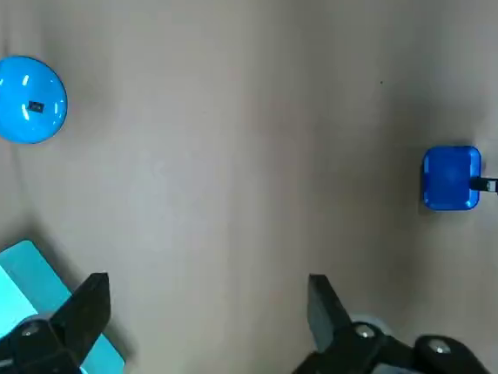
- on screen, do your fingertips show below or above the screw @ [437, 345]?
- Above.
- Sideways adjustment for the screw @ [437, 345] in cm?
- Right 6.5 centimetres.
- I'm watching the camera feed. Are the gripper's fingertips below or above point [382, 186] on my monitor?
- Below.
